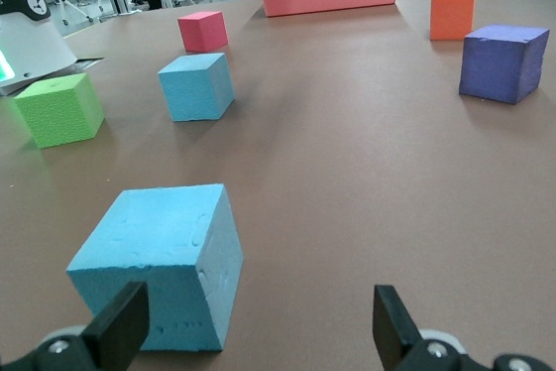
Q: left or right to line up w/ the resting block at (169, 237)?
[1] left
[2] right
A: 1
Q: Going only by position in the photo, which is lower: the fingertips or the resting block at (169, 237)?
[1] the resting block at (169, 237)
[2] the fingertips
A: 2
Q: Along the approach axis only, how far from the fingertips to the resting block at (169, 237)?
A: 1.5cm
